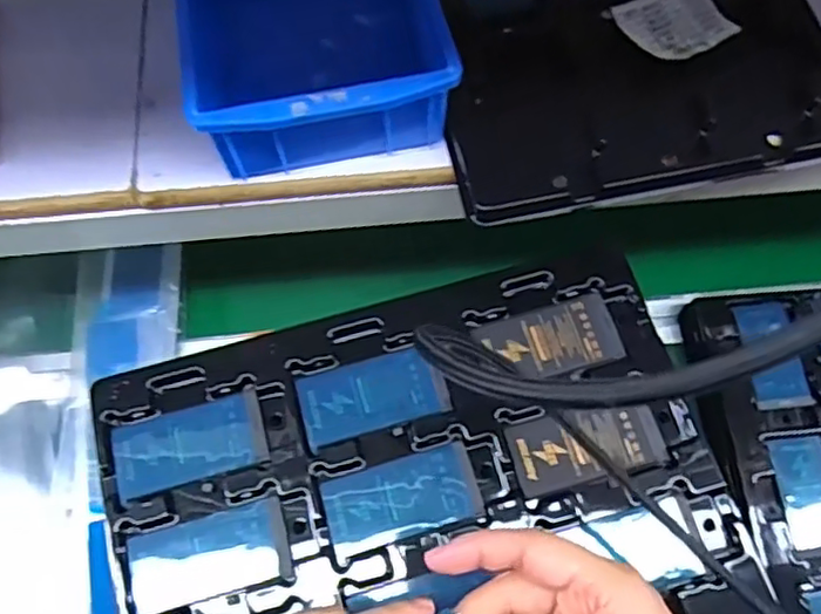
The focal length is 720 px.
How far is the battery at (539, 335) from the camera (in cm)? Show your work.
Opposite edges: (475, 338), (603, 300)
True size ≈ 7.9 cm
Apparent size = sqrt((603 - 475)^2 + (338 - 300)^2) = 134 px
Distance = focal length * true size / apparent size = 720 * 7.9 / 134 = 42.4 cm
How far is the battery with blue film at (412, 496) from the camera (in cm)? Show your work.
Opposite edges: (327, 525), (475, 478)
True size ≈ 8.6 cm
Apparent size = sqrt((475 - 327)^2 + (525 - 478)^2) = 155 px
Distance = focal length * true size / apparent size = 720 * 8.6 / 155 = 39.9 cm
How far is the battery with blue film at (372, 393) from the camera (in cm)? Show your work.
Opposite edges: (302, 418), (441, 375)
True size ≈ 8.4 cm
Apparent size = sqrt((441 - 302)^2 + (418 - 375)^2) = 145 px
Distance = focal length * true size / apparent size = 720 * 8.4 / 145 = 41.7 cm
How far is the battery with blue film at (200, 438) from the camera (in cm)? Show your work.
Opposite edges: (114, 467), (262, 422)
True size ≈ 8.7 cm
Apparent size = sqrt((262 - 114)^2 + (467 - 422)^2) = 155 px
Distance = focal length * true size / apparent size = 720 * 8.7 / 155 = 40.4 cm
